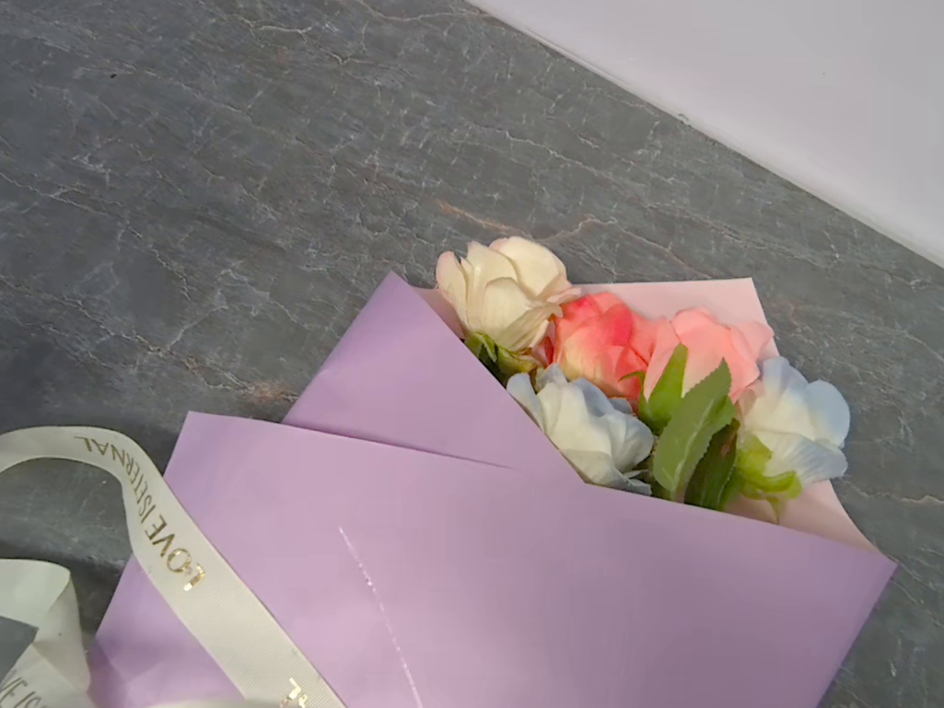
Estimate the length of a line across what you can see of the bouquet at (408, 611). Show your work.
Real size: about 37.6 cm
Endpoints: (12, 618), (874, 604)
Size in pixels = sqrt((874 - 12)^2 + (618 - 604)^2) = 862 px
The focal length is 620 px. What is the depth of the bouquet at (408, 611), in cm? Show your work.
Distance = focal length * real size / size in pixels = 620 * 37.6 / 862 = 27.0 cm
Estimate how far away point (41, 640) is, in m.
0.253
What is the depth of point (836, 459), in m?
0.308
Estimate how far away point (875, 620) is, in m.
0.314
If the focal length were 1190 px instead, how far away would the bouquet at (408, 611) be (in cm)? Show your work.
Distance = focal length * real size / size in pixels = 1190 * 37.6 / 862 = 51.9 cm
